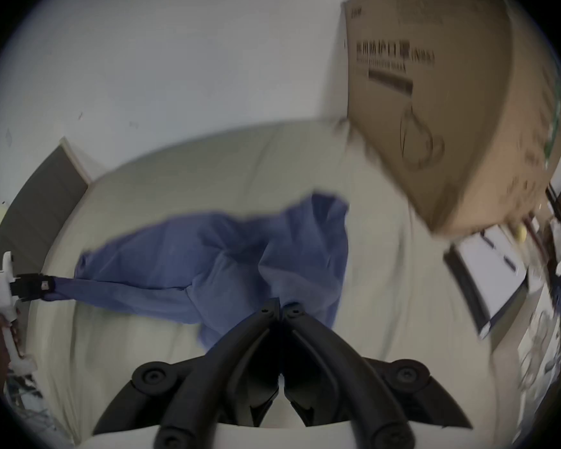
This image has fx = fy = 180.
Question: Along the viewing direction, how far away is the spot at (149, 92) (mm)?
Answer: Roughly 477 mm

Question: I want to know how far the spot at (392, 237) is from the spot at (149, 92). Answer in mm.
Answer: Roughly 924 mm

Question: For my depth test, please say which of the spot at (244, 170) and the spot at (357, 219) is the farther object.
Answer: The spot at (244, 170)

